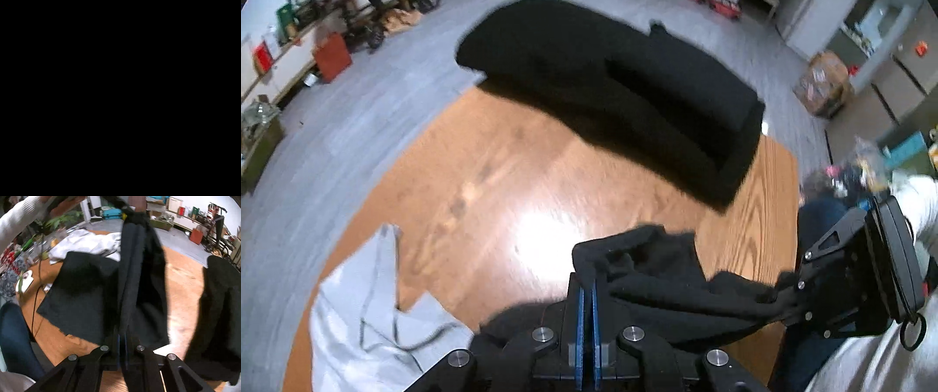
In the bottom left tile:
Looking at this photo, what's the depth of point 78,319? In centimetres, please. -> 29.2
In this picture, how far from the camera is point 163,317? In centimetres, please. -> 25.5
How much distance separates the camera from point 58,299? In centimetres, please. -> 33.2
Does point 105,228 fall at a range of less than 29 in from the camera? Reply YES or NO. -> NO
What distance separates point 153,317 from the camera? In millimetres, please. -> 257
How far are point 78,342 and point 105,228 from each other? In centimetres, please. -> 203.9
